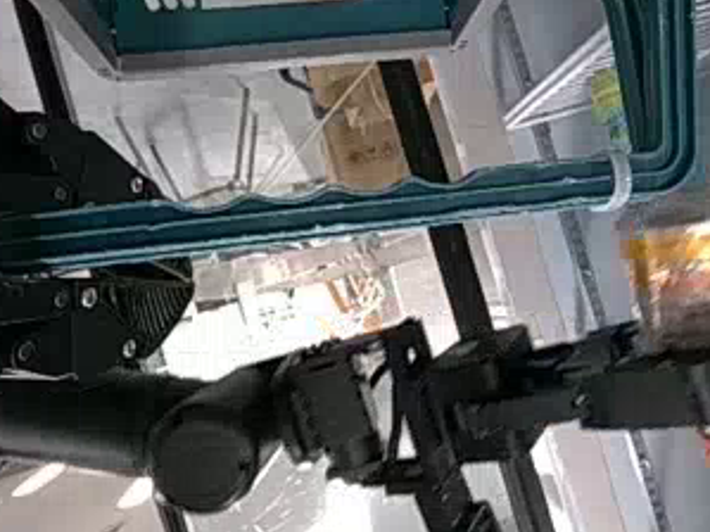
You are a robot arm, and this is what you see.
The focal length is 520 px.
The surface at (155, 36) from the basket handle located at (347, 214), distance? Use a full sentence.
The surface at (155, 36) and the basket handle located at (347, 214) sit about 23.4 cm from each other.
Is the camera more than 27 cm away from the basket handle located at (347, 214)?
no
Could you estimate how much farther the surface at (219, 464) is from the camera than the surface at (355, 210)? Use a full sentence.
The distance from the camera to the surface at (219, 464) exceeds that to the surface at (355, 210) by 17.9 cm.
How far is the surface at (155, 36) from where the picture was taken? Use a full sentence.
Along the camera's viewing axis, the surface at (155, 36) is 31.1 cm out.
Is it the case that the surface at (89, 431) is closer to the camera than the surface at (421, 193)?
no
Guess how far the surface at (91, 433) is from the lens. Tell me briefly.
The surface at (91, 433) is at a depth of 37.9 cm.
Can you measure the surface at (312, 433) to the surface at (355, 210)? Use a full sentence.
The estimated distance from the surface at (355, 210) to the surface at (312, 433) is 23.7 cm.
